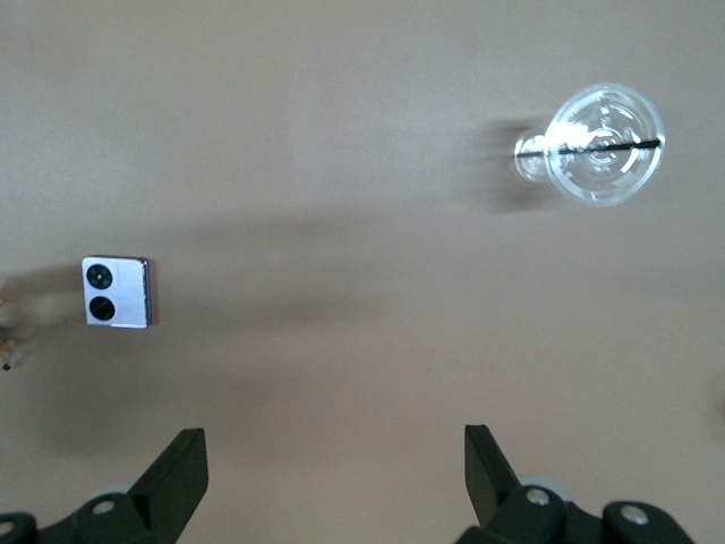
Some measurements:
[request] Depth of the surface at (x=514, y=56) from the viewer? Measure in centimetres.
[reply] Around 47.4 cm.
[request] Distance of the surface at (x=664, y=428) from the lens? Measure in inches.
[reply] 22.4 in or so.
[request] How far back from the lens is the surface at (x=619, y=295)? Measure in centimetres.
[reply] Roughly 53.1 cm from the viewpoint.
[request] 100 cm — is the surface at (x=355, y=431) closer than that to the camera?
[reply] yep
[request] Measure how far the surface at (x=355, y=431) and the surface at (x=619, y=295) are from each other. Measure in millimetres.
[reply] approx 374 mm
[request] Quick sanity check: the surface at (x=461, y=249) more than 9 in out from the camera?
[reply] yep
